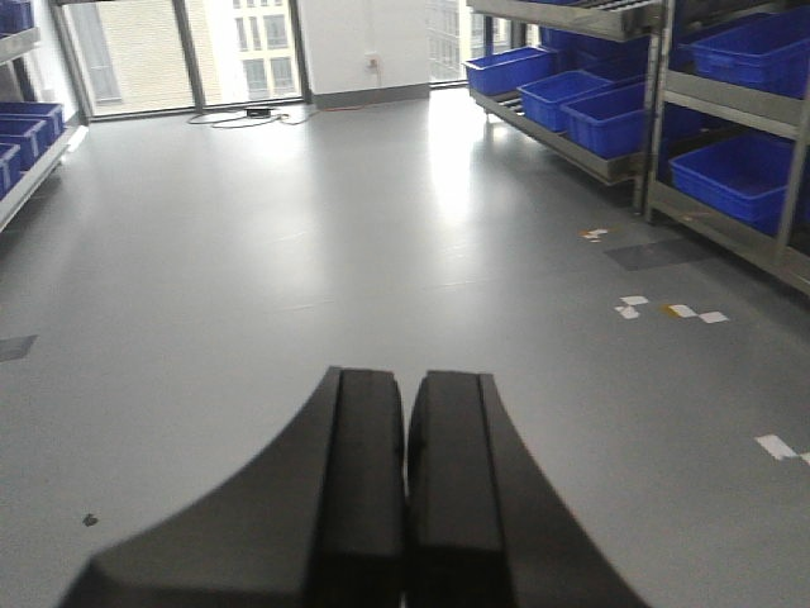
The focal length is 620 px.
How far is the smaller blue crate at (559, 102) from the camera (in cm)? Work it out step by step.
Real size ≈ 42.6 cm
Edge pixels: (526, 114), (609, 86)
Size in pixels = √((609 − 526)² + (114 − 86)²) = 88 px
Distance from the camera = focal length × real size ÷ size in pixels = 620 × 42.6 ÷ 88 = 300.1 cm
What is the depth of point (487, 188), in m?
2.940
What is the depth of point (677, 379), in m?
1.563
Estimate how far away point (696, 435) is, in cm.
138.2
